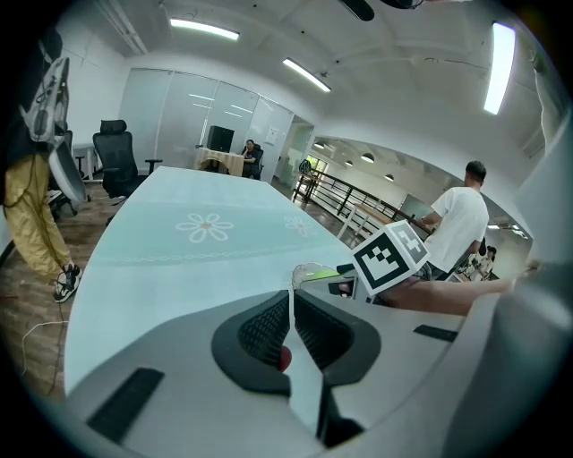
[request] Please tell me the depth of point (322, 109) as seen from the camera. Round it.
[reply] 3.4 meters
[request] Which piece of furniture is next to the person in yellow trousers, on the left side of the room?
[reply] An office chair
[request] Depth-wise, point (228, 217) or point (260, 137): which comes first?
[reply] point (228, 217)
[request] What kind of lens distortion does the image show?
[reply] Wide-angle fisheye distortion
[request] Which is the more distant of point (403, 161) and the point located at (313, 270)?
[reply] point (403, 161)
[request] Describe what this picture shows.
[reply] A fisheye view from a gripper with black jaws over a pale table with a flower pattern, in a bright office with several people, office chairs and a cube bearing black-and-white markers.
